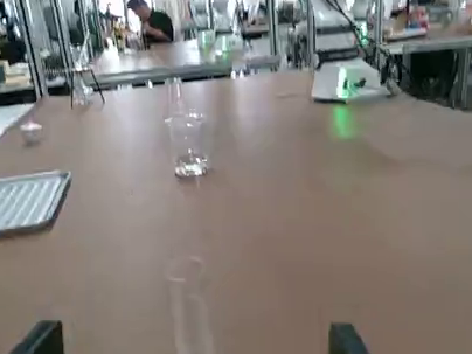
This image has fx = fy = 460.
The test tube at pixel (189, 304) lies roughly 3.4 cm from the fingertips.
